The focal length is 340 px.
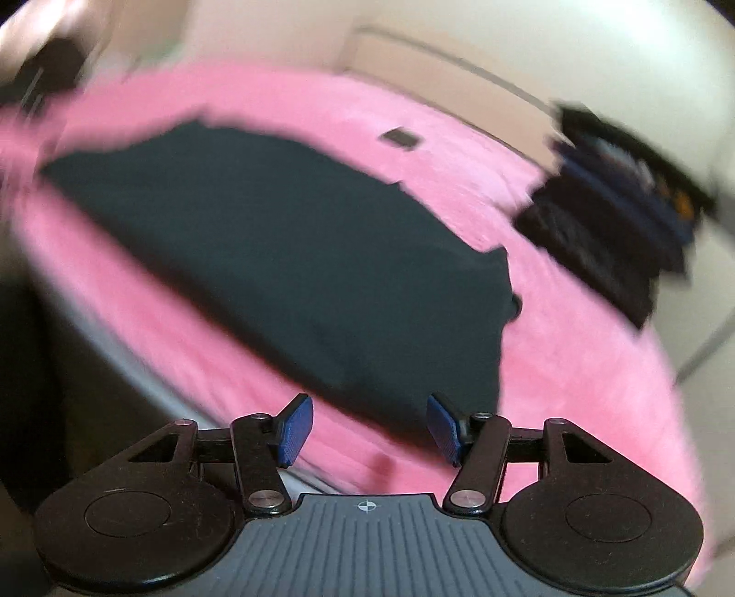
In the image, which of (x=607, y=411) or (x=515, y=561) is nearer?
(x=515, y=561)

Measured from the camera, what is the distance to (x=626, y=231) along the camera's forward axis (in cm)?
49.5

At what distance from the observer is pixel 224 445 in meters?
0.08

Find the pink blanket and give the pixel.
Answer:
(573, 368)

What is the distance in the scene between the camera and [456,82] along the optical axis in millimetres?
1538

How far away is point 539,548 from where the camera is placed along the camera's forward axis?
41mm

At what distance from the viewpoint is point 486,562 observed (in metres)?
0.04

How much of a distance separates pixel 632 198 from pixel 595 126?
0.15 metres

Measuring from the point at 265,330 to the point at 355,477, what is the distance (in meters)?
0.12

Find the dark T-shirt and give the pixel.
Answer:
[285,257]

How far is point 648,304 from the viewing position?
0.51 m

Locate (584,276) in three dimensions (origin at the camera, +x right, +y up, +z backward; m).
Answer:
(0.395, 0.079, -0.542)

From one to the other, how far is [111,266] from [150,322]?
0.07 metres

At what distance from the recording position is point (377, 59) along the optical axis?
1.55 metres

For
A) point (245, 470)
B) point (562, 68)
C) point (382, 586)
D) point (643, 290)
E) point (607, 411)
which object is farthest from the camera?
point (562, 68)

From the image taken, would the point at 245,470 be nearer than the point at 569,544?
No

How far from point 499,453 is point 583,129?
2.182 feet

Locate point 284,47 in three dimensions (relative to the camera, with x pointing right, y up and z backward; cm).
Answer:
(-37.7, 117.7, -109.7)

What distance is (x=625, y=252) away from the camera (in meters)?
0.51
